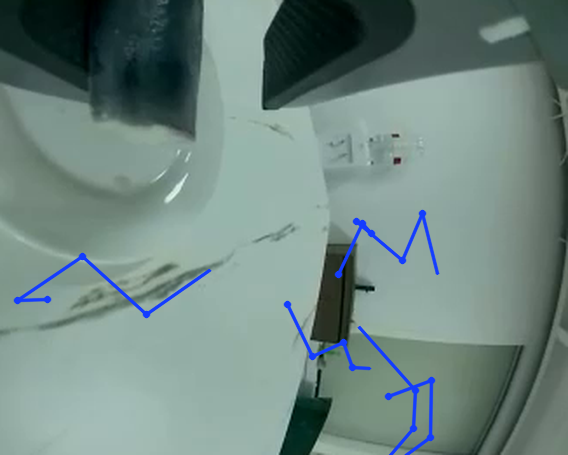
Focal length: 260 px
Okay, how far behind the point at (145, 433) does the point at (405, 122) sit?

236.1 cm.

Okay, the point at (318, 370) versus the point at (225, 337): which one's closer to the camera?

The point at (225, 337).

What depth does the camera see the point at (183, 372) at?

14.5 cm.

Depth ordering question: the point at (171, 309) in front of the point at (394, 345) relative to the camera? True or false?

True.

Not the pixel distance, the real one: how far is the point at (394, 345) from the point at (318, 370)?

94.6 cm.

